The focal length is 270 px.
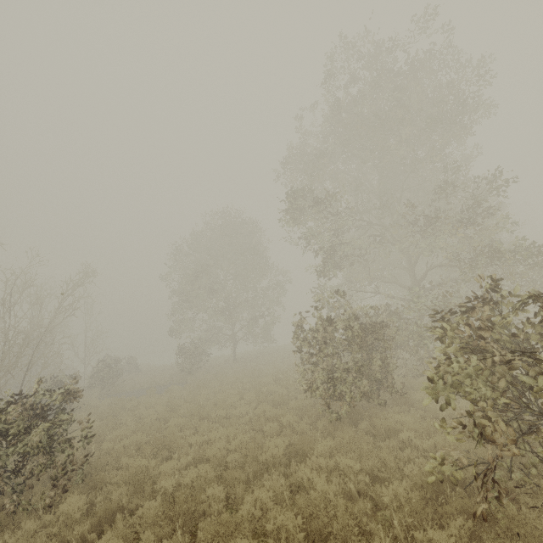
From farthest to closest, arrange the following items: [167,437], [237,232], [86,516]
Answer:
[237,232], [167,437], [86,516]

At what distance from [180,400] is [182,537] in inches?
363

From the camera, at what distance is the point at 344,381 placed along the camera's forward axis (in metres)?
8.86

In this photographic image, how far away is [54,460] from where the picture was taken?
6.61m

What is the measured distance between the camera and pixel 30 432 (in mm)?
6613

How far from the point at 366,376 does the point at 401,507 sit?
473cm

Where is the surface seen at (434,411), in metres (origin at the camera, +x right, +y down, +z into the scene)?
(4.88, 4.17, 8.11)

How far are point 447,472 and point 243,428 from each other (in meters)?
6.02

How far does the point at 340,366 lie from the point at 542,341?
15.9 feet

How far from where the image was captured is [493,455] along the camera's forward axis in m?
5.64

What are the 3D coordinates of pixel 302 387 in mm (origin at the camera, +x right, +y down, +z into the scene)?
(1058, 3956, 9273)

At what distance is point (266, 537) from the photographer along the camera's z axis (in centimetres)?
458

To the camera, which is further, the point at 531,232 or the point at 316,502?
the point at 531,232

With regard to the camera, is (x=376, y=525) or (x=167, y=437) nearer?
(x=376, y=525)

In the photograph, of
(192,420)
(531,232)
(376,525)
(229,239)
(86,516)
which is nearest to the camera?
(376,525)

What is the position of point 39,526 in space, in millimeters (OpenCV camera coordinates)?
(-4871, 5352, 5699)

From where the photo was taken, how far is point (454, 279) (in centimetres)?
1480

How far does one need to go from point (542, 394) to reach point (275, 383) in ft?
38.9

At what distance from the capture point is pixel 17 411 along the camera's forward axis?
674cm

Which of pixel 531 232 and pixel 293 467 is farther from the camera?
pixel 531 232

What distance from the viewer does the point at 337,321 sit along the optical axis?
9422 millimetres

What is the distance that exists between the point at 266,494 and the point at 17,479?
27.1 feet
